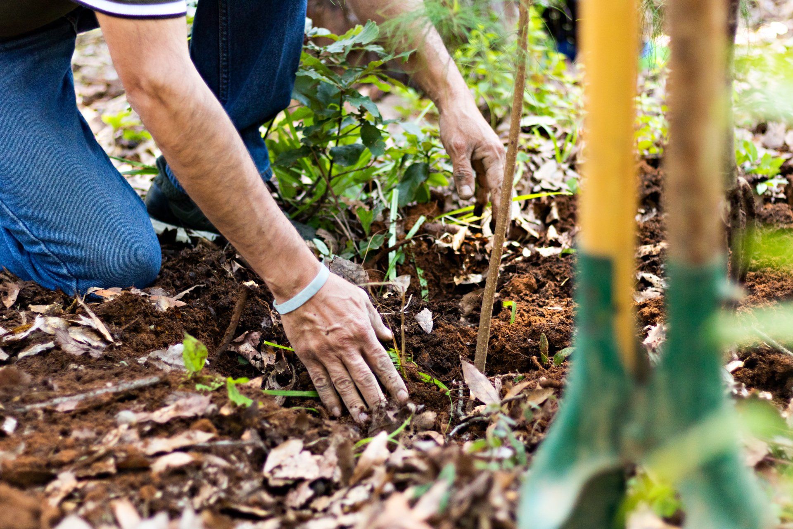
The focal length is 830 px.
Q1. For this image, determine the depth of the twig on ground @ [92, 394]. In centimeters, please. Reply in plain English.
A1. Looks like 79.7 cm.

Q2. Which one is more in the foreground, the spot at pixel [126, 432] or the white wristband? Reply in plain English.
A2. The spot at pixel [126, 432] is nearer.

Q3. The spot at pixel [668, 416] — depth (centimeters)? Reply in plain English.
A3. I'd estimate 57.4 cm.

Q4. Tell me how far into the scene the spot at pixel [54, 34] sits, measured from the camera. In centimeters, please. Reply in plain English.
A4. It's about 115.9 cm away.

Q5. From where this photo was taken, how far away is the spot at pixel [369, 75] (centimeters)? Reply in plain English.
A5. The camera is 121.4 cm from the spot at pixel [369, 75].

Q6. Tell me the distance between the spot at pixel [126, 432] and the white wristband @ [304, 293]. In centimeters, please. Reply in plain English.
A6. Roughly 23.6 cm.

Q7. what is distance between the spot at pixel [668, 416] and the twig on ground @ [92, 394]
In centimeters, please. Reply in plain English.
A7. Somewhere around 52.8 cm.

